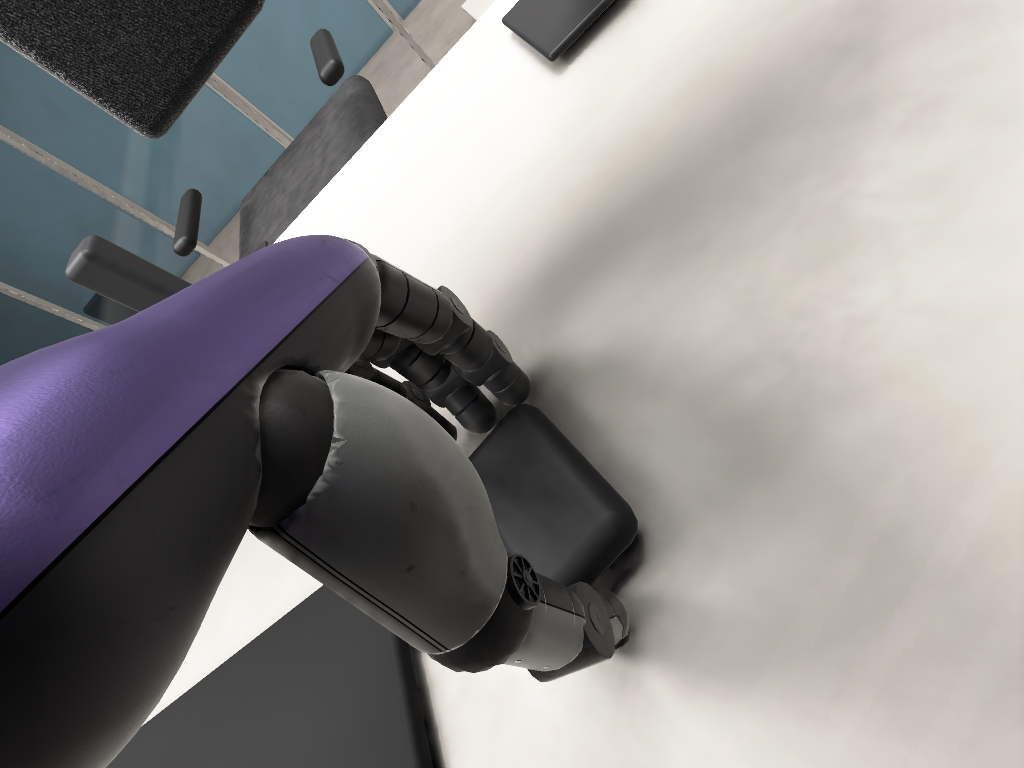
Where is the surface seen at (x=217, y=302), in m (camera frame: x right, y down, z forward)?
(-0.070, -0.019, 0.126)

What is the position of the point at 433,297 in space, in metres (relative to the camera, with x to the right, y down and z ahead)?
(-0.038, -0.042, 0.256)

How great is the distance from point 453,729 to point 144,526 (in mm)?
257

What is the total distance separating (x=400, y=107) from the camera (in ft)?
2.183

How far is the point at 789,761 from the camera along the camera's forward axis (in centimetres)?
19.6

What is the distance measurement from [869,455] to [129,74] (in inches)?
66.15

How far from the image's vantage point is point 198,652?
17.70 inches

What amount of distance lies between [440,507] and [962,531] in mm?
194

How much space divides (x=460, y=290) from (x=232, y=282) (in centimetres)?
30.5

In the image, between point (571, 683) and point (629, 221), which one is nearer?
point (571, 683)

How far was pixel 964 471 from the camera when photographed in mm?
200

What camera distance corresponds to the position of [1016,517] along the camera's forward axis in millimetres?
187

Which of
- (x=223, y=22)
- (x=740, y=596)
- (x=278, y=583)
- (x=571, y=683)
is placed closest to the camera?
(x=740, y=596)

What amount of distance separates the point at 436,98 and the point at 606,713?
62.2 cm

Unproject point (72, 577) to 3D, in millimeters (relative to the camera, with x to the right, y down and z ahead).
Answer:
(-61, 27, 74)

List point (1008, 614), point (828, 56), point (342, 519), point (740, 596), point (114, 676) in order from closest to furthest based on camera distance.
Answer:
point (114, 676), point (342, 519), point (1008, 614), point (740, 596), point (828, 56)

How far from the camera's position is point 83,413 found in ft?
0.283

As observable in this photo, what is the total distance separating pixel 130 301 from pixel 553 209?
1.744 feet

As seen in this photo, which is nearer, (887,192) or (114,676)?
(114,676)

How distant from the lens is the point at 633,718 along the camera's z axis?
233 mm

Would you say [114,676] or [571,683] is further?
[571,683]

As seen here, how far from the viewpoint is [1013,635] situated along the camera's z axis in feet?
0.577

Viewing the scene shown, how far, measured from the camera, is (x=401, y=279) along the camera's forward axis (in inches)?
9.09
